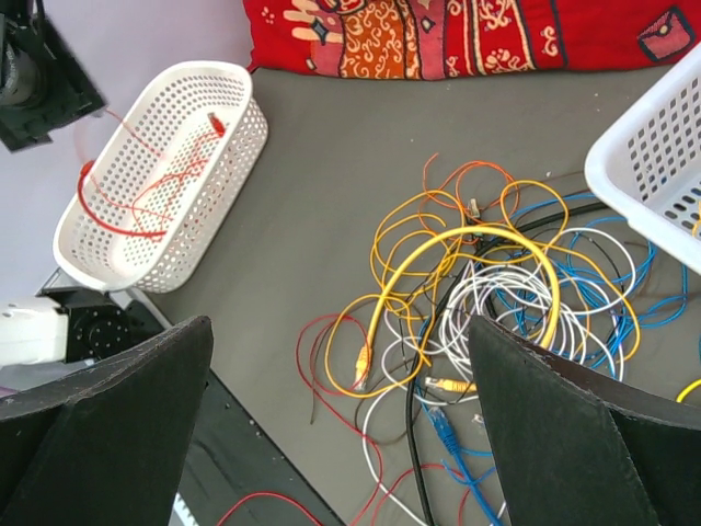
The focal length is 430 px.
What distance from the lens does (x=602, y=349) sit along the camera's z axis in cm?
36.5

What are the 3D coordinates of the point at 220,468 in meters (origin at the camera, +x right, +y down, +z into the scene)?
(-0.142, 0.221, 0.467)

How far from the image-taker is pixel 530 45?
1.528ft

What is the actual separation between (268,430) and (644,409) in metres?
0.446

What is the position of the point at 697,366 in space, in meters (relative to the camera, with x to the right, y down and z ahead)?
(0.277, 0.080, 0.338)

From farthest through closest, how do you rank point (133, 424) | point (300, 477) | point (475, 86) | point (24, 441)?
point (475, 86) > point (300, 477) > point (133, 424) > point (24, 441)

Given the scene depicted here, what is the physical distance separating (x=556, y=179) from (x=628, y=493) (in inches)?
17.09

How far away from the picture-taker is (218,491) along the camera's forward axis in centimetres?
45.6

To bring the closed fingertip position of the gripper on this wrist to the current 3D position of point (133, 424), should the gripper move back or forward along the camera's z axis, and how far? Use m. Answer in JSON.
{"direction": "back", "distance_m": 0.057}

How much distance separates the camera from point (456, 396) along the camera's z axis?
401 millimetres

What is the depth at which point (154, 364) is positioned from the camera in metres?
0.103

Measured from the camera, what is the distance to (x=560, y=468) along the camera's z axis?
0.086 metres

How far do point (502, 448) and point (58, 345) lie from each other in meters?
0.467

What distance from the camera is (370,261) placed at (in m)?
0.494

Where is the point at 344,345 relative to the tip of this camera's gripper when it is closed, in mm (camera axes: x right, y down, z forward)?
(-3, 66, 319)

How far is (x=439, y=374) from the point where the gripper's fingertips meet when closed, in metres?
0.293

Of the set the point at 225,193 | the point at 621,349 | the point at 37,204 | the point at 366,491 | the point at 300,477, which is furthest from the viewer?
the point at 37,204

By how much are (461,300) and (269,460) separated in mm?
261

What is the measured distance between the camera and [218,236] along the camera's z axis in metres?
0.611

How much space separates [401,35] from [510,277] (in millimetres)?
349

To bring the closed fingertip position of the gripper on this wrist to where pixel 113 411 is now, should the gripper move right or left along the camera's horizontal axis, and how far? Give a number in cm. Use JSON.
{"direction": "left", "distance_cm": 4.3}

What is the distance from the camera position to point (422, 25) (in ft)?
1.716

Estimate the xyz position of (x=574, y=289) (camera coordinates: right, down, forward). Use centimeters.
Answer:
(20.7, 2.1, 39.4)

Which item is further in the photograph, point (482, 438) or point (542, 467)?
point (482, 438)

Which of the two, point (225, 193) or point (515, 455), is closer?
point (515, 455)

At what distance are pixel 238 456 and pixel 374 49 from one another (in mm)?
539

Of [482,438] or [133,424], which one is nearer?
[133,424]
